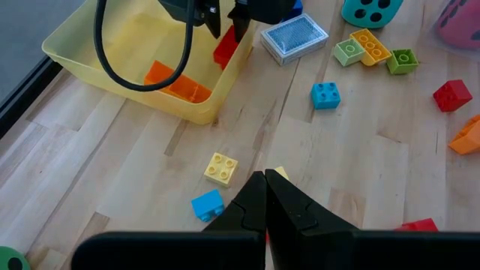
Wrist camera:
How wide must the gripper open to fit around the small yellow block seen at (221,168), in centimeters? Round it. 3
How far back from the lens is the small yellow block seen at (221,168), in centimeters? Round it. 29
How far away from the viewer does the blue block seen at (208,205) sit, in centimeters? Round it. 26
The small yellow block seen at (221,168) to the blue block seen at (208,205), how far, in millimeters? 50
